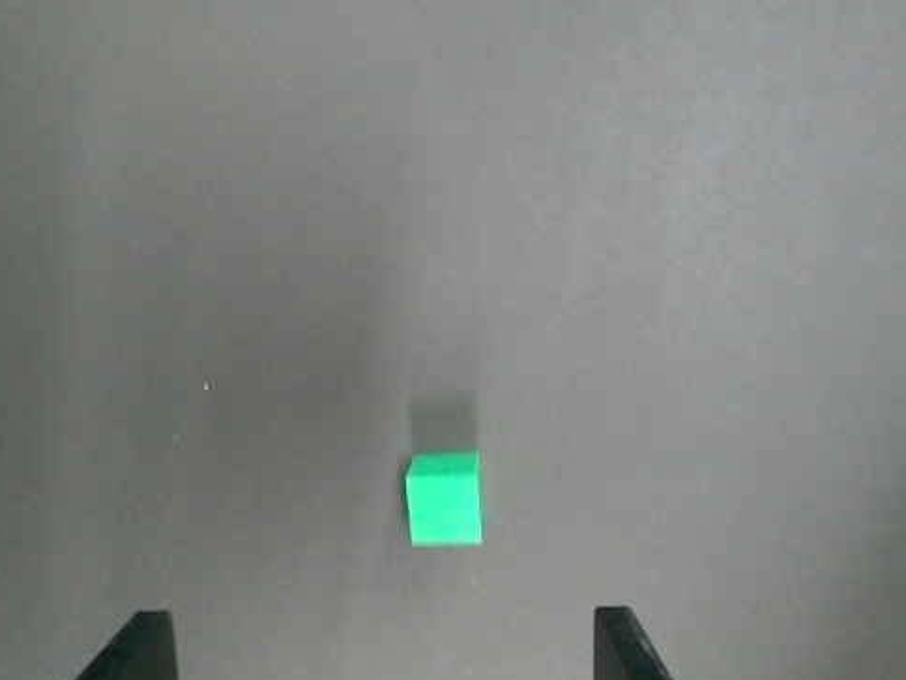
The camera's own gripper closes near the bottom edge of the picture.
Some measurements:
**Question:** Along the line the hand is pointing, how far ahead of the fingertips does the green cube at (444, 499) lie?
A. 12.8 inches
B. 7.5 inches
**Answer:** B

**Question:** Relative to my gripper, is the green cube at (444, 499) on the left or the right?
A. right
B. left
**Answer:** A

